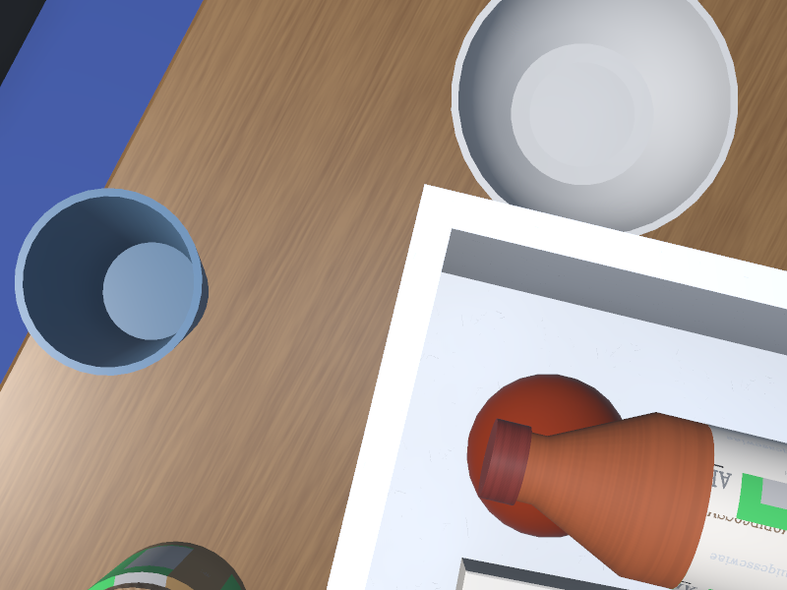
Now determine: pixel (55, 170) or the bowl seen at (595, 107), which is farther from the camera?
Pixel (55, 170)
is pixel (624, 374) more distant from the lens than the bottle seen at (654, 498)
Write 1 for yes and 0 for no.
1
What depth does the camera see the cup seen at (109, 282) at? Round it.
0.61 m
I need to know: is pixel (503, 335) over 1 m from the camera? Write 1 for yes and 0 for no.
0
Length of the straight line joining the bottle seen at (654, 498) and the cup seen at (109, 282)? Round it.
0.26 m
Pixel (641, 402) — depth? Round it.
0.61 m
